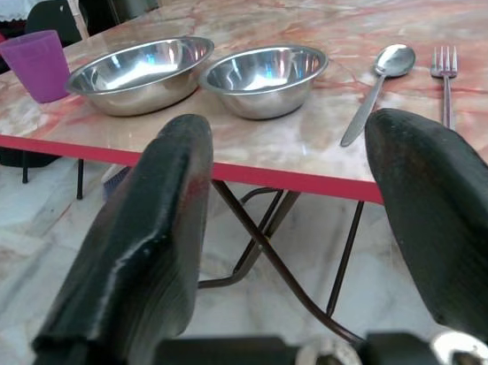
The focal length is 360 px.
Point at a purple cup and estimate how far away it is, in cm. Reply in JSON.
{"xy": [33, 55], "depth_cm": 44.7}
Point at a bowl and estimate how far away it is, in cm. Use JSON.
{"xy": [269, 90], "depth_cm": 28.7}
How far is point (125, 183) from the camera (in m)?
0.066
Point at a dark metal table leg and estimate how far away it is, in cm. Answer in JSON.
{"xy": [330, 309], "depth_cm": 80.3}
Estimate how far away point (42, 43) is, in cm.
45.4
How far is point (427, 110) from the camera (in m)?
0.284
